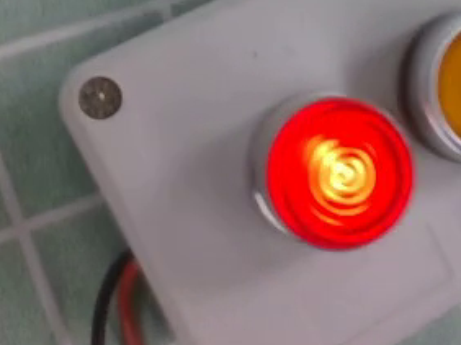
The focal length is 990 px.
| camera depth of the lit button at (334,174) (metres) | 0.16 |
